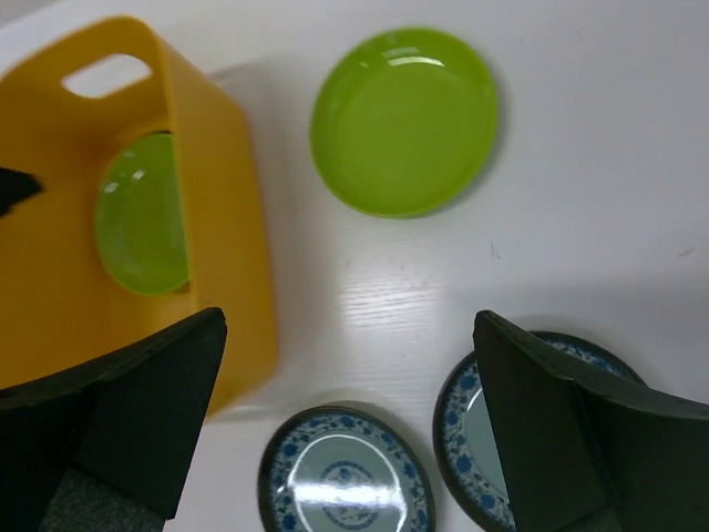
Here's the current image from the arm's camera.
<question>If the two vertical halves of the frame changed places, would the part of the yellow-orange plastic bin at <64, 315> be found to the left of the centre line?</question>
<answer>no</answer>
<question>Nudging the yellow-orange plastic bin at <64, 315> so it sits further from the image's vertical centre line means moving it which way, left or right?</question>
<answer>left</answer>
